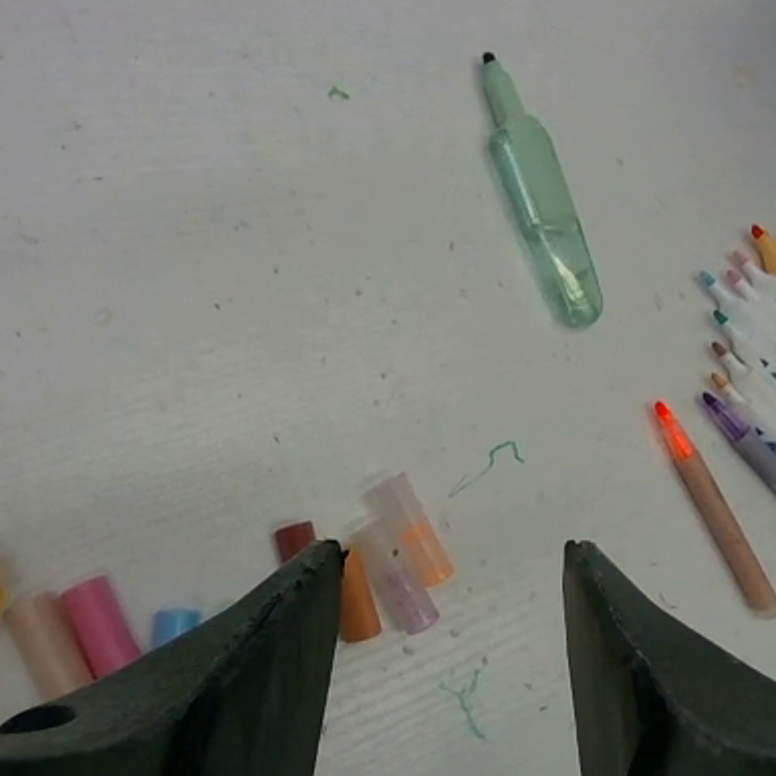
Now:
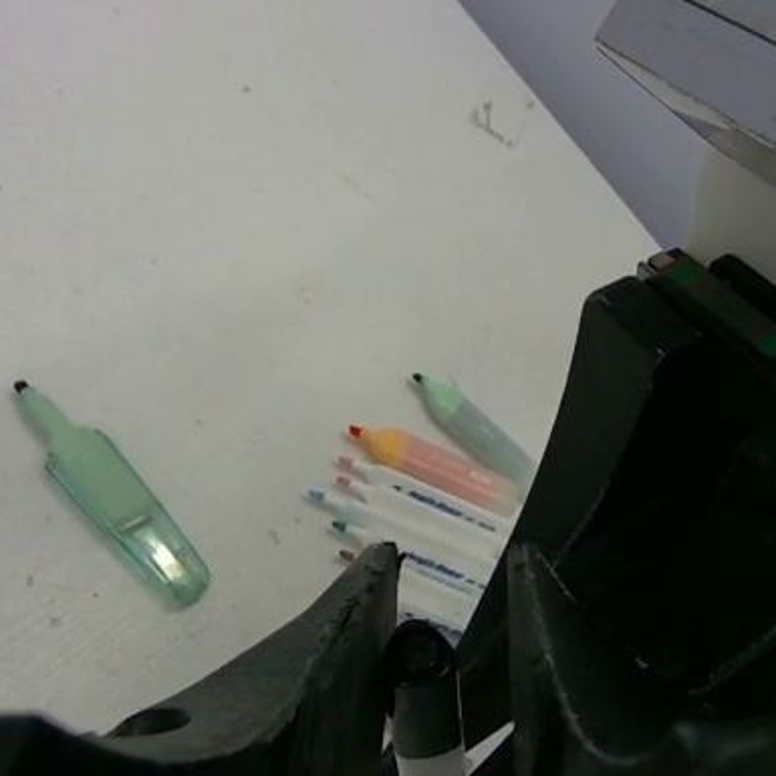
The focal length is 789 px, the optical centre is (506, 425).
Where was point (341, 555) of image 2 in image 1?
[713, 346]
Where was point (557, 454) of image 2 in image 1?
moved
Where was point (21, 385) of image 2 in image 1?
[488, 57]
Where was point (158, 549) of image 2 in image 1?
[564, 264]
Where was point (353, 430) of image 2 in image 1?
[755, 230]
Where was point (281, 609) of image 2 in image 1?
[647, 373]
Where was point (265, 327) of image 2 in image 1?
[698, 94]
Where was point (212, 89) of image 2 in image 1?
out of view
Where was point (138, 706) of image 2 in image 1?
[510, 403]
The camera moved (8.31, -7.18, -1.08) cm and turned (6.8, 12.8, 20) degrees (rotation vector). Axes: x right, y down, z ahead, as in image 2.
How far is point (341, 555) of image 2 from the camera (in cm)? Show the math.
Match in image 1: (713, 346)
Lens distortion: small
With the camera's turn undone = (713, 346) rotated by (-6.8, -12.8, -20) degrees = (513, 406)
Shift in x = 513 − 341 = 172 px
Pixels from centre = 513 − 506 = 7 px
Depth = (focal length × move right − pixels from centre × move ahead) ÷ shift = (789 × 8.31 − 7 × (-1.08)) ÷ 172 = (6556.59 − (-7.56)) ÷ 172 = 6564.15 ÷ 172 = 38.2 cm
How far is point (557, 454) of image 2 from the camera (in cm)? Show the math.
Match in image 1: it moved, so can't triangulate
Depth by eye ≈ 15.3 cm
